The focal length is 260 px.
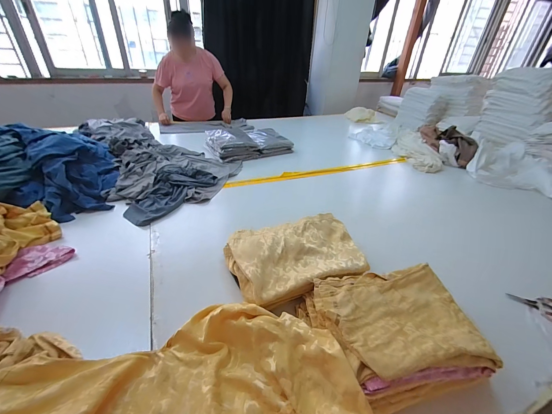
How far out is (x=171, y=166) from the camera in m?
1.347

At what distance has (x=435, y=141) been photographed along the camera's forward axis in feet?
5.644

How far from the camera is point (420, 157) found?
1.681m

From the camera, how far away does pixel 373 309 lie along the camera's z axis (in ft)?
2.088

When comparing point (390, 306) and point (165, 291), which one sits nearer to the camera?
point (390, 306)

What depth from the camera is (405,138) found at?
184.8 cm

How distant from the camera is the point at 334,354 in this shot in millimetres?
542

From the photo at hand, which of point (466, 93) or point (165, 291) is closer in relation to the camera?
point (165, 291)

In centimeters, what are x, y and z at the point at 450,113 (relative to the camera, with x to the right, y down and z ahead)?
(156.0, -83.0, 228.8)

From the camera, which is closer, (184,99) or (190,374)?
(190,374)

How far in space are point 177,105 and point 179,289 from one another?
189.6cm

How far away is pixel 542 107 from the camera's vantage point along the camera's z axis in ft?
5.534

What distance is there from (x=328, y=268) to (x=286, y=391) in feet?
1.056

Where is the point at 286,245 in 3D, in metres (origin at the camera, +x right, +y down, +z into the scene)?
(0.033, 0.120, 0.797)

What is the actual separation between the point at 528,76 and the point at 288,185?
1866 mm

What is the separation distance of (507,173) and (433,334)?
4.760ft

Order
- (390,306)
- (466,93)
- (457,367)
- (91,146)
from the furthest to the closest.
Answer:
(466,93)
(91,146)
(390,306)
(457,367)

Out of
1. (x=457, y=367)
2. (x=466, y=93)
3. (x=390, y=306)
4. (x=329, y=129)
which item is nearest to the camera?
(x=457, y=367)

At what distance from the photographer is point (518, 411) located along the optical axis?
55.2cm

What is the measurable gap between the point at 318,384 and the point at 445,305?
38.4 cm

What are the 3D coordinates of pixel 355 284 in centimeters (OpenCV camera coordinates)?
(21.8, 21.2, 70.0)

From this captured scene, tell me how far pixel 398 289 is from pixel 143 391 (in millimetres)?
653

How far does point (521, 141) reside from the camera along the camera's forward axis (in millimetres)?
1710
